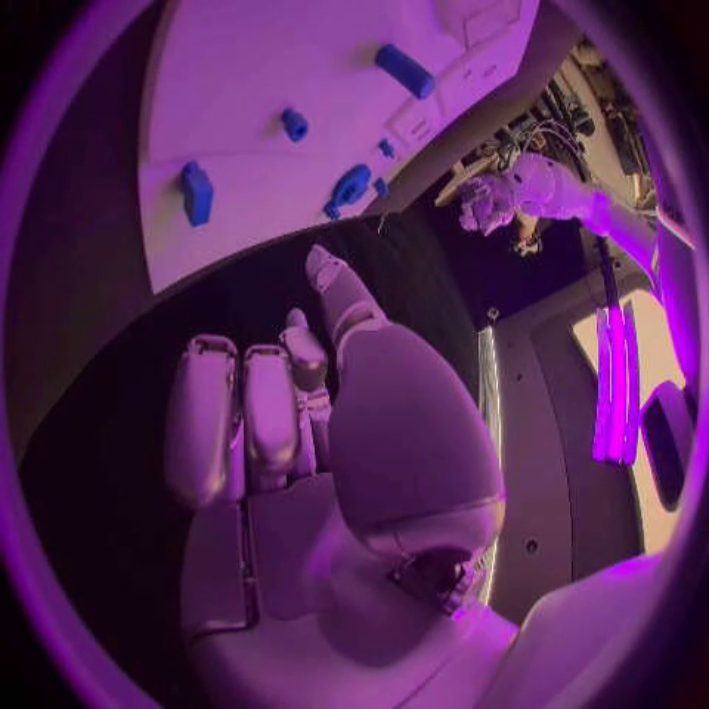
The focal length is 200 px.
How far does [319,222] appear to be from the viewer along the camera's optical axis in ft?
0.935

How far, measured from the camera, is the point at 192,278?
0.153 m

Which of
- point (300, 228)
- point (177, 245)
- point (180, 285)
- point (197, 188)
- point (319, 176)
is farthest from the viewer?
point (300, 228)

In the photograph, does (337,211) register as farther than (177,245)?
Yes

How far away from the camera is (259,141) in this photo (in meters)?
0.084

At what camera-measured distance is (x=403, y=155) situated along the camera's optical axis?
0.847 ft

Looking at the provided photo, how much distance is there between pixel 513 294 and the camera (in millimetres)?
2014

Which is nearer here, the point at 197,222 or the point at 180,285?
the point at 197,222

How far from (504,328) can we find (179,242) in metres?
2.948

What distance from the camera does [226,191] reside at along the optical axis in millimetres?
109

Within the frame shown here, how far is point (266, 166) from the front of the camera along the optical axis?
118 mm

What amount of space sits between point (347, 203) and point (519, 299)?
282.1 cm

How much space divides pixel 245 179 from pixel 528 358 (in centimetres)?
251.3

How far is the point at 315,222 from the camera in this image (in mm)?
275

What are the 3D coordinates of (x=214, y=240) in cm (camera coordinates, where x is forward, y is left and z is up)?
(14.1, 11.8, 8.0)

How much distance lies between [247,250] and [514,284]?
2.886m

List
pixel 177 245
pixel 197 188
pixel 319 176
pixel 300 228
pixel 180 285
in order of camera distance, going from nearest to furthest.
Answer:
pixel 197 188 → pixel 177 245 → pixel 180 285 → pixel 319 176 → pixel 300 228

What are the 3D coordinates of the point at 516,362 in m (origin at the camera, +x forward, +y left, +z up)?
(1.760, -1.853, -0.078)

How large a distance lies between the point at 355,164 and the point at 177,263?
212 mm

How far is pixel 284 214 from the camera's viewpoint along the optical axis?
200 mm

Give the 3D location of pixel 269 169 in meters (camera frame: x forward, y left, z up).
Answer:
(0.123, 0.063, 0.116)

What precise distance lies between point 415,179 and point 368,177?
29.2cm

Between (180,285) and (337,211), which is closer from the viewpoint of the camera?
(180,285)
